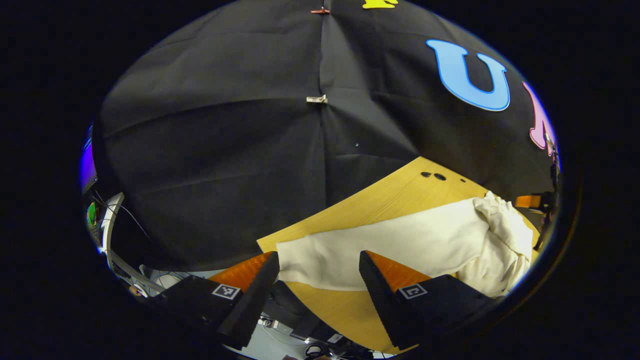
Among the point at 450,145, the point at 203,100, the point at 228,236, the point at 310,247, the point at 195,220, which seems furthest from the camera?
the point at 228,236

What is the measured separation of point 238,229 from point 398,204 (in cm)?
68.6

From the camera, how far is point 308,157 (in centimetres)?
70.2

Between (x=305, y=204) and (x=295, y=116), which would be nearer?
(x=295, y=116)

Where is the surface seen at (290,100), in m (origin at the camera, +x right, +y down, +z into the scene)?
(-0.115, -0.375, 0.544)

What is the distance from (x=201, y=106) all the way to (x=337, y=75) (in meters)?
0.568

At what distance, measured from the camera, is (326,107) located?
2.071 feet

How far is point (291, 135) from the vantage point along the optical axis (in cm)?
61.8

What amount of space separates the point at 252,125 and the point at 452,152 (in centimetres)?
79.2

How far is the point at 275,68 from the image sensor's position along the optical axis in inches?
17.30

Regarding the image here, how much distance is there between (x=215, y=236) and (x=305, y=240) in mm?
617

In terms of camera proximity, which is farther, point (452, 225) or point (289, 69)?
point (289, 69)

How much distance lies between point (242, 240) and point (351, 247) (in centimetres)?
66.4

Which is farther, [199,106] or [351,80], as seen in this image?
[351,80]

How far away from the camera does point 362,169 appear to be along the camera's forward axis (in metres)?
0.731

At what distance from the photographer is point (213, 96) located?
369 millimetres

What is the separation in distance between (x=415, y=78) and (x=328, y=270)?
729 millimetres

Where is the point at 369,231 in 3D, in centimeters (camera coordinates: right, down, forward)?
(9.8, 10.4, 28.8)

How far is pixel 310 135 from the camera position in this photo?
2.177 ft

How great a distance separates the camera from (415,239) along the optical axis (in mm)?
261

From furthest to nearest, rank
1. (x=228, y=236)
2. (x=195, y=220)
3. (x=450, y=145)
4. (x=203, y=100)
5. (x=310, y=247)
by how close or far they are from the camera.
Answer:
(x=228, y=236) > (x=195, y=220) > (x=450, y=145) > (x=203, y=100) > (x=310, y=247)

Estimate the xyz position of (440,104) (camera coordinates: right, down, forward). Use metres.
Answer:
(0.448, -0.333, 0.391)

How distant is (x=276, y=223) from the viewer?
0.758 meters
